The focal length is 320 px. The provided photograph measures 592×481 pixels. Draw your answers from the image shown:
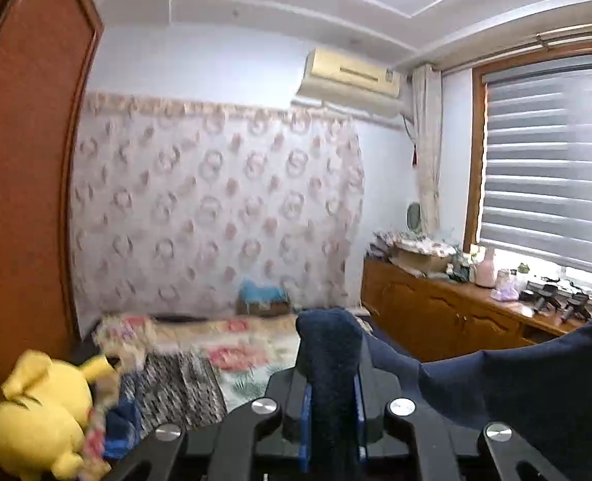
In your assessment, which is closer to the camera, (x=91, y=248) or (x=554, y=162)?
(x=554, y=162)

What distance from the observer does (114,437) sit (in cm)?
31.6

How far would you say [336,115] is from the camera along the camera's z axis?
7.734 ft

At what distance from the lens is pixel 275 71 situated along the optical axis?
85.61 inches

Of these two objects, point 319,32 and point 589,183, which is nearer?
point 589,183

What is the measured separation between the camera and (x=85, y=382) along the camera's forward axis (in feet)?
2.13

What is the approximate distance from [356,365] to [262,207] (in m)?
2.22

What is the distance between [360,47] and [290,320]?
2.20 meters

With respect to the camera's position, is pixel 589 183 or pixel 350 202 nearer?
pixel 589 183

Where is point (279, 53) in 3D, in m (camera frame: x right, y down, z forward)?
(-0.168, -1.469, 2.163)

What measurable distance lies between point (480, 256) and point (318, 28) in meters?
2.06

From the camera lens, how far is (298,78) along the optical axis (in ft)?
7.34

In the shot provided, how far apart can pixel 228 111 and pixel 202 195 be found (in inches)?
24.62

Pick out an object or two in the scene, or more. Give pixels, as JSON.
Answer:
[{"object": "yellow plush toy", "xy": [42, 421]}, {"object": "dark navy garment", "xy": [533, 385]}]

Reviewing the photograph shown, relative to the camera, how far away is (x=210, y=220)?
2.17 meters

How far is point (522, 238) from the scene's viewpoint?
5.465 ft

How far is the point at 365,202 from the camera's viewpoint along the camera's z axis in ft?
8.40

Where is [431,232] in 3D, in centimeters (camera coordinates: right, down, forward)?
(105.1, -7.5, 230.4)
